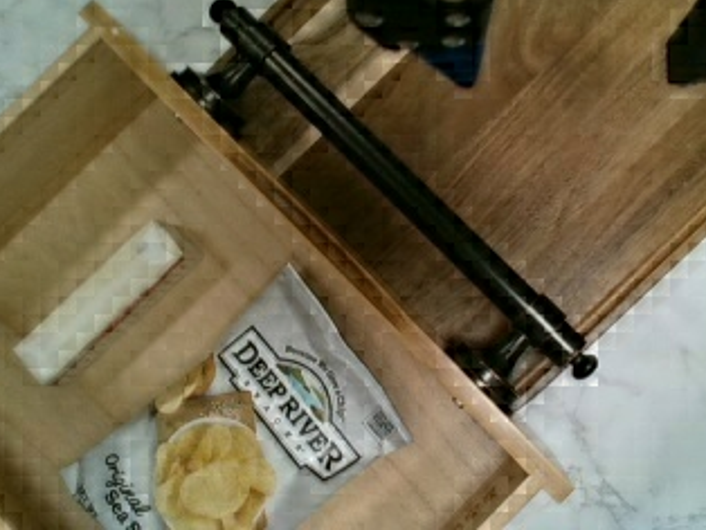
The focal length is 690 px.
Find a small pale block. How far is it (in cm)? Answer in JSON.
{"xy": [95, 299], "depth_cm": 41.3}
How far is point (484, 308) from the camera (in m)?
0.448
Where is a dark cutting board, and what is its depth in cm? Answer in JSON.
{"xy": [626, 183], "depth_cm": 45.1}
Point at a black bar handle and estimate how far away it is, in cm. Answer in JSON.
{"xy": [401, 194], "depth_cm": 38.9}
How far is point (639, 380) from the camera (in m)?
0.452
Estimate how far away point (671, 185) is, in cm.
44.9
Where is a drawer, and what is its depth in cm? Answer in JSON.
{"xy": [75, 203], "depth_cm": 45.5}
